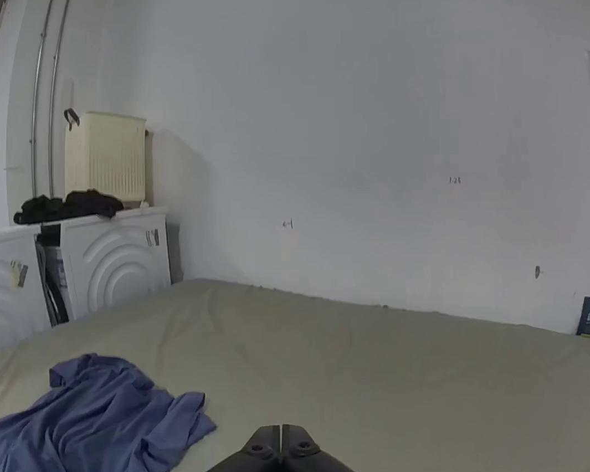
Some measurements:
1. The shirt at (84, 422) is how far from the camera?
The camera is 398 mm from the shirt at (84, 422).
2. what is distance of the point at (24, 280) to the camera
Depth: 796 mm.
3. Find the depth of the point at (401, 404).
It's about 500 mm away.
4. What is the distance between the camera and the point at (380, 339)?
It's roughly 784 mm from the lens.
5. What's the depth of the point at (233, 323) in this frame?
The point at (233, 323) sits about 879 mm away.
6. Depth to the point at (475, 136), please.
978 mm.
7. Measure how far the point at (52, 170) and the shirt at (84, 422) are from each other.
1832 mm or so.
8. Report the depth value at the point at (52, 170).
1592 mm, roughly.
